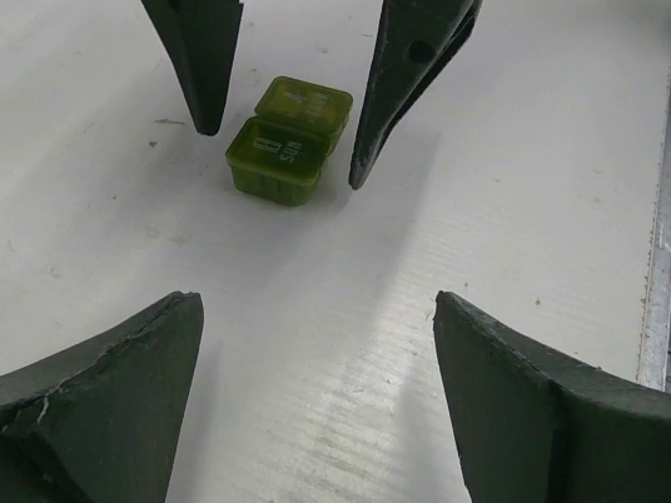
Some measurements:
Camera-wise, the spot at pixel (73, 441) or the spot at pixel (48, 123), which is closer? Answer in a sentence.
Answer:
The spot at pixel (73, 441) is nearer the lens.
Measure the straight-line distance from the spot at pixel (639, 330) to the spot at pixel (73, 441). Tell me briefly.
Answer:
approx 0.202 metres
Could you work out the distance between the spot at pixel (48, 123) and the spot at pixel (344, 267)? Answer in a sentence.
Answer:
They're about 0.172 metres apart.
